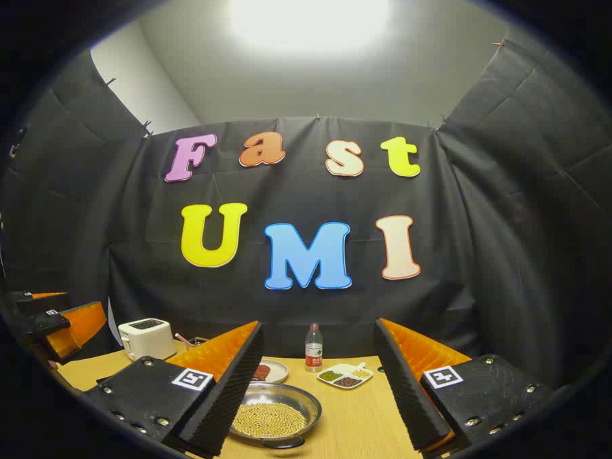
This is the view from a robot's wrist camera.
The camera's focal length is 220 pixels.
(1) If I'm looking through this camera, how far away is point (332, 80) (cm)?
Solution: 190.5
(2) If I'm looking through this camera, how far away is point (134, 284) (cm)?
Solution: 78.8
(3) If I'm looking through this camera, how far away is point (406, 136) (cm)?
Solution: 106.2
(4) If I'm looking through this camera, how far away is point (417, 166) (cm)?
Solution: 98.4
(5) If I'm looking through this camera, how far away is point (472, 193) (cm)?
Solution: 76.9
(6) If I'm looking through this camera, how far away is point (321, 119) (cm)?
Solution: 113.7
